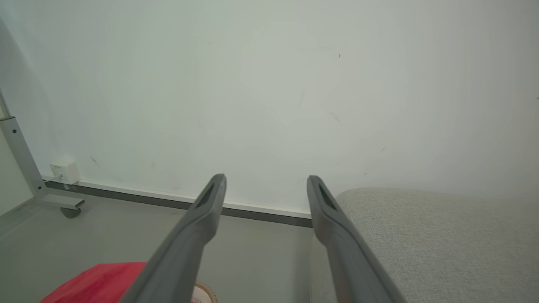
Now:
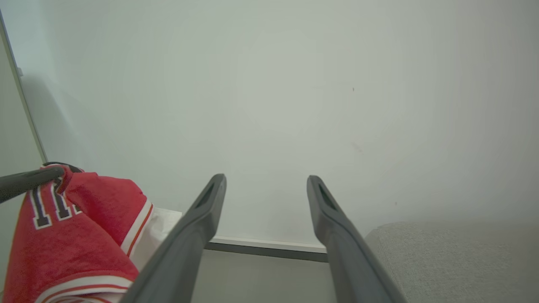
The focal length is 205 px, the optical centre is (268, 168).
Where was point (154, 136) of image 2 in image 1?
[125, 86]
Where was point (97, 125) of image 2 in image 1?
[61, 69]
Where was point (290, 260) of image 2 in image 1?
[262, 222]
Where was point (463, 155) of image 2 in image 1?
[432, 132]
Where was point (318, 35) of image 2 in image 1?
out of view
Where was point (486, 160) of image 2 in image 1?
[452, 140]
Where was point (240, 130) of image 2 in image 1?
[220, 87]
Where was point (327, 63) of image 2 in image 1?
[316, 23]
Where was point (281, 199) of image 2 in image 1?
[257, 163]
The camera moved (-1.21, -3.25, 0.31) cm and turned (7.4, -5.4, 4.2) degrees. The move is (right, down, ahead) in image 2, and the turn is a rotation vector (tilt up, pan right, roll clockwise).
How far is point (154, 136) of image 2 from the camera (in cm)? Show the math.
In image 1: (125, 86)
Lens distortion: small
Without the rotation = (125, 86) rotated by (-7.4, 5.4, -4.2) degrees = (153, 128)
Parallax in y = 128 − 136 = -8 px, too small to triangulate
Estimated depth ≈ 71.5 cm
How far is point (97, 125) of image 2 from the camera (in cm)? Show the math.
In image 1: (61, 69)
Lens distortion: too large to triangulate
Estimated depth ≈ 74.7 cm
